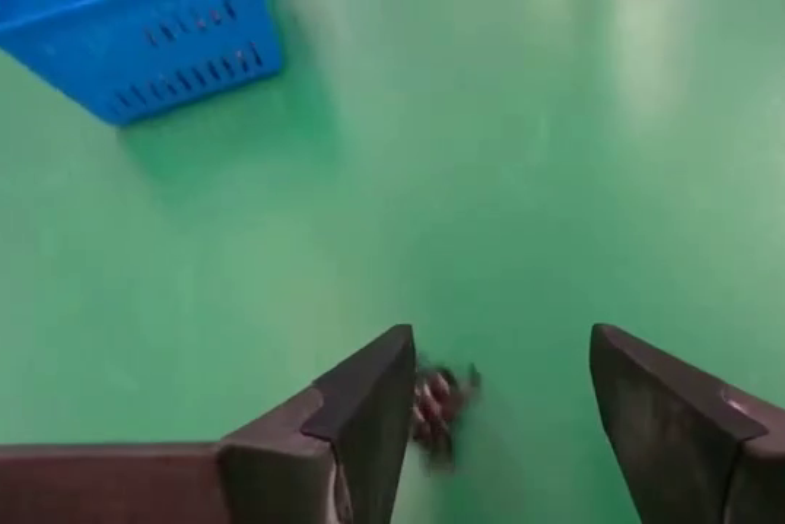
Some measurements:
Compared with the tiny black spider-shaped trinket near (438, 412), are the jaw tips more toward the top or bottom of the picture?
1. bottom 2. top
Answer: 2
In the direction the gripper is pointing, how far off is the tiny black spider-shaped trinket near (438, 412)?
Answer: 1.4 cm
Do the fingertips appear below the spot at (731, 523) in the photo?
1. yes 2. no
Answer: 2
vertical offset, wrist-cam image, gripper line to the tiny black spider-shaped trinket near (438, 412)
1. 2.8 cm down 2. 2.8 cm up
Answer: 1
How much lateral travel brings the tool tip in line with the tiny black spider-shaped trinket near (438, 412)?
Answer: 1.6 cm to the left
